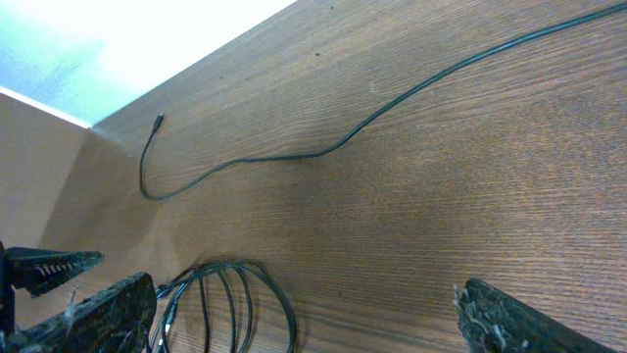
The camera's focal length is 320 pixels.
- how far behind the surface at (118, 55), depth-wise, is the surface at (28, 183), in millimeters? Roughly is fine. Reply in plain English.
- The surface at (28, 183) is farther by 179 mm.
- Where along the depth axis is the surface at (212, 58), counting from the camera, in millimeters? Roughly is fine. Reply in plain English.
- About 541 mm from the camera.
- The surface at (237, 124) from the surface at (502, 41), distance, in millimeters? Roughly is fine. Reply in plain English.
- ~298 mm
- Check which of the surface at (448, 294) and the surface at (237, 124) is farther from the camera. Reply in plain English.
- The surface at (237, 124) is the more distant one.
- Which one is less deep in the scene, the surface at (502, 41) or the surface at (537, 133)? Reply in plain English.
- That would be the surface at (537, 133).
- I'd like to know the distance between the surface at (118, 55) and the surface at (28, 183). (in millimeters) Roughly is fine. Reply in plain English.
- Approximately 450 mm.
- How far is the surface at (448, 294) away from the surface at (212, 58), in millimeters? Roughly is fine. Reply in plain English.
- Best guess: 510 mm.
